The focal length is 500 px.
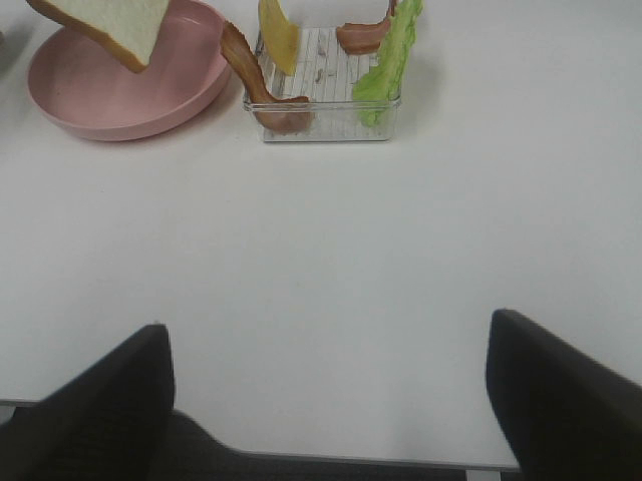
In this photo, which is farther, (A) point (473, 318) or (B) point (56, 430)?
(A) point (473, 318)

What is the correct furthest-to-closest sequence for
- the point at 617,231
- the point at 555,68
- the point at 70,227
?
the point at 555,68, the point at 70,227, the point at 617,231

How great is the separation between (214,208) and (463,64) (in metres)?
0.275

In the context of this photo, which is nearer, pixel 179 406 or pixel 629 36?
pixel 179 406

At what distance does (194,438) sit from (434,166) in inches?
10.62

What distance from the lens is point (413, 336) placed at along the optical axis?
33.5 cm

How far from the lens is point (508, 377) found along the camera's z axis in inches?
4.26

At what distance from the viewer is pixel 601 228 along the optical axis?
36.9 cm

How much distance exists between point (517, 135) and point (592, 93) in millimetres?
86

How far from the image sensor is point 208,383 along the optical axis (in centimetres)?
33.0

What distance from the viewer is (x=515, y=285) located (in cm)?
34.9

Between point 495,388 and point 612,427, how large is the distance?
1.75 inches

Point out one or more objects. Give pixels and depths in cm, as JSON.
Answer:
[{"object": "bread", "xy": [109, 25], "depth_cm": 39.3}]

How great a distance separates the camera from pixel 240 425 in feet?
1.029

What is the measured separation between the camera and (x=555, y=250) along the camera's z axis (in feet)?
1.188

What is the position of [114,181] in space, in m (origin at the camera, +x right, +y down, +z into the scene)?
(-0.179, -0.035, 0.437)

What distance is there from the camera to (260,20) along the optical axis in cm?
46.3

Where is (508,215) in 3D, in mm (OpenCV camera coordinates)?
(141, -5, 382)
